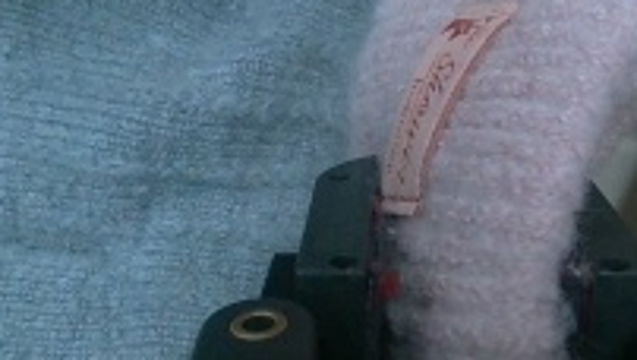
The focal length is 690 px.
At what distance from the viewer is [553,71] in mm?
89

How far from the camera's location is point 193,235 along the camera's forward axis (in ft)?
0.390

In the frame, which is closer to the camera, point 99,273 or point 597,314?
point 597,314

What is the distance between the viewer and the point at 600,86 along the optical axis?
87 mm

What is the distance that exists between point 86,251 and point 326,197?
4.9 cm

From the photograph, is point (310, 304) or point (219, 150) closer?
point (310, 304)

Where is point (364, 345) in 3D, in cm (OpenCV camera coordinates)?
(0.5, 1.8, 7.5)

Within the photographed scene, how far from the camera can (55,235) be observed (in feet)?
0.388

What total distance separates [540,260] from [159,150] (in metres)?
0.067

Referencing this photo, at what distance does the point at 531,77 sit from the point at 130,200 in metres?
0.069

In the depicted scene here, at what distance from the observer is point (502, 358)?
0.080 meters

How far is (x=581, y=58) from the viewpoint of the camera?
3.49 inches

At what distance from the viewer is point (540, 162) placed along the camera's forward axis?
0.085 metres

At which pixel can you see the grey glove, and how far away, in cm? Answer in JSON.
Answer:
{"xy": [80, 134], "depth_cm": 11.4}

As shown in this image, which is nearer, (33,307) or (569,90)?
(569,90)

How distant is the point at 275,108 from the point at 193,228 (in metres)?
0.026

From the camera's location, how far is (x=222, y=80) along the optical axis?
0.121 meters

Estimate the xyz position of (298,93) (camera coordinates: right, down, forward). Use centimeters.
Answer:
(-0.3, -1.6, 12.7)
